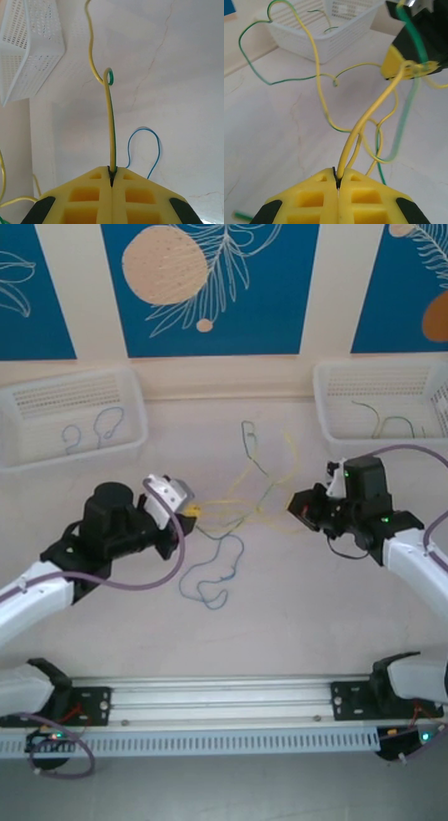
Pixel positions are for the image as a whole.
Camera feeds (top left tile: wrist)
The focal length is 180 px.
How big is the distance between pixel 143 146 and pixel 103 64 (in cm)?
17.1

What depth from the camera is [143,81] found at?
27.4 cm

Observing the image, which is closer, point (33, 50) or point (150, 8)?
point (150, 8)

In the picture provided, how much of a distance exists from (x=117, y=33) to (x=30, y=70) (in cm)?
25.8

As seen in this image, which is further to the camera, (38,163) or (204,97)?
(38,163)

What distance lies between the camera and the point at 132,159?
29.1 centimetres

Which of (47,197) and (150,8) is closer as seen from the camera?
(47,197)

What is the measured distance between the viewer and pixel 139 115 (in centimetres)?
27.9

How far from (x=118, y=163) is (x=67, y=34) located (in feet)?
1.124

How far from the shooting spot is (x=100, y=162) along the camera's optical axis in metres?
0.355

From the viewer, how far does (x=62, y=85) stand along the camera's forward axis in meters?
0.483

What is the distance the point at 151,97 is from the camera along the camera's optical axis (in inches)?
10.33

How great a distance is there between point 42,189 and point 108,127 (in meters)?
0.420

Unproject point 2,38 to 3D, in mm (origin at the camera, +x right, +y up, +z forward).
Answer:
(-384, 259, 629)

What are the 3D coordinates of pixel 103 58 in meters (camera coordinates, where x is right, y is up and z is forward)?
(-0.016, 0.102, 0.346)

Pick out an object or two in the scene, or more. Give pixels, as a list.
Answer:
- blue cable (145, 128)

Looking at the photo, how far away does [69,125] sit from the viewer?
0.454 meters

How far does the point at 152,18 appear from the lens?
259 millimetres
